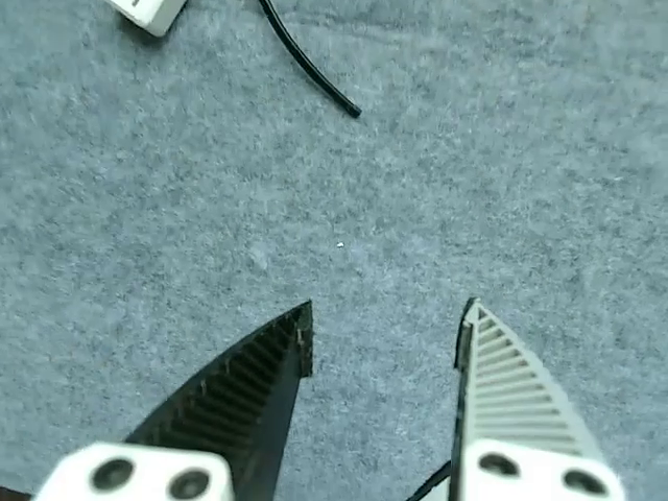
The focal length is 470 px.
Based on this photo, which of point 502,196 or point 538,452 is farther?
point 502,196

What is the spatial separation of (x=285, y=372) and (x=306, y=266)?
13.4 centimetres

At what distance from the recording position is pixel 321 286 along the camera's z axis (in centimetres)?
24.5

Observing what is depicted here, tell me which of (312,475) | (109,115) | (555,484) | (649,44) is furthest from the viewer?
(312,475)

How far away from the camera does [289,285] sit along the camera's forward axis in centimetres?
24.6

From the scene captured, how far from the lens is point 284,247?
24.1 centimetres

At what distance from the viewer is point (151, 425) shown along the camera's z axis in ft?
0.275

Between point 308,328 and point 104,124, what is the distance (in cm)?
17.2

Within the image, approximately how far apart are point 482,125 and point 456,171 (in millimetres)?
24

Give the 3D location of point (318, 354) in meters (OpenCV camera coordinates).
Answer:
(-0.009, 0.056, 0.255)

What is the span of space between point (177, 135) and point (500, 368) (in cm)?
19.0

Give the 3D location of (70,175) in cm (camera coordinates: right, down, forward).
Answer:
(-13.4, -3.8, 24.1)

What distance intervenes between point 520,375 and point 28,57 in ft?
0.842

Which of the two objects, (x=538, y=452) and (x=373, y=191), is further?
(x=373, y=191)

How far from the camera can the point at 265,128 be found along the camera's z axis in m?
0.227

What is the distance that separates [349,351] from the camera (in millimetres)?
252

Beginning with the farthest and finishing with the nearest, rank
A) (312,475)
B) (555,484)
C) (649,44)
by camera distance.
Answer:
(312,475)
(649,44)
(555,484)

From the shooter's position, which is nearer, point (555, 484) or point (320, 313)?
point (555, 484)

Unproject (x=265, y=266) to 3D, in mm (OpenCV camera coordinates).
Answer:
(-36, 9, 244)

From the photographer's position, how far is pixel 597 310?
0.237m

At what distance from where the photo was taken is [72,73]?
8.98 inches

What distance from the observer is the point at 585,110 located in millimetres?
215

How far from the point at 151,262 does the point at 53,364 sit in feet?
0.295
